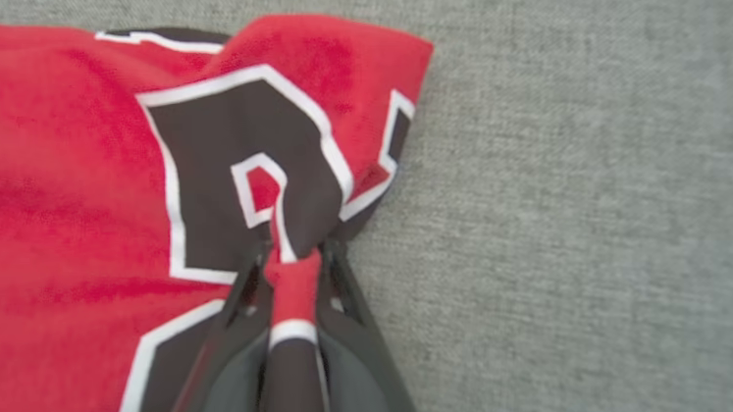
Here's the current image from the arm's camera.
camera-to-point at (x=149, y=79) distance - 9.7 cm
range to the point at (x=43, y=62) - 9.9 cm
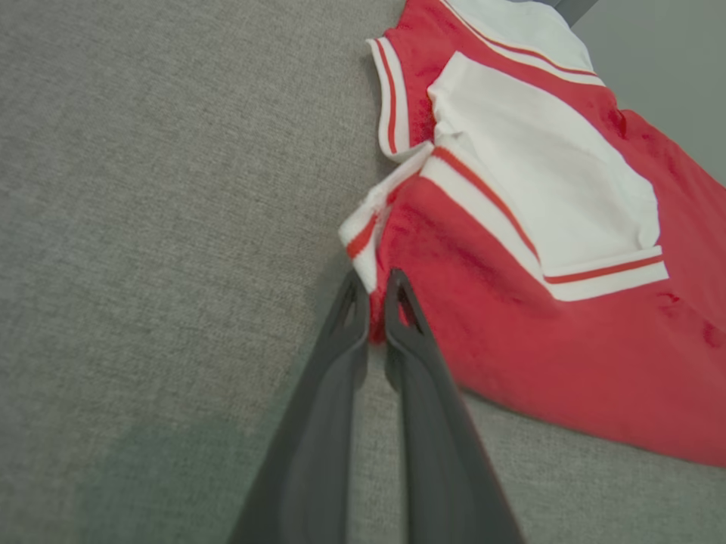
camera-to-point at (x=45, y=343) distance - 9.4 cm
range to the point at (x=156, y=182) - 11.7 cm
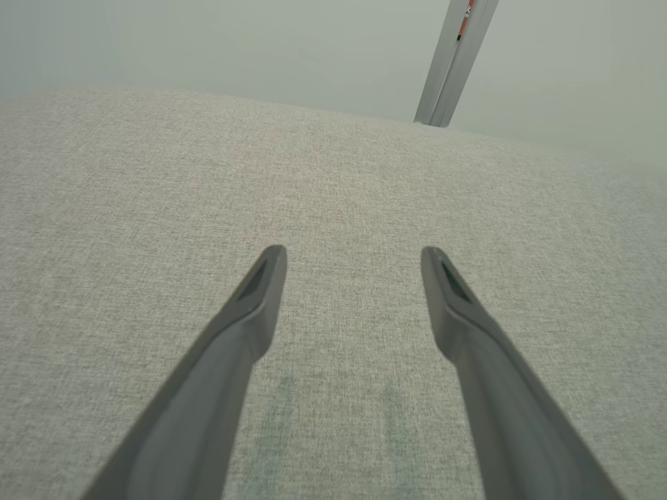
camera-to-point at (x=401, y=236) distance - 22.4 cm
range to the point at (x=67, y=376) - 14.4 cm
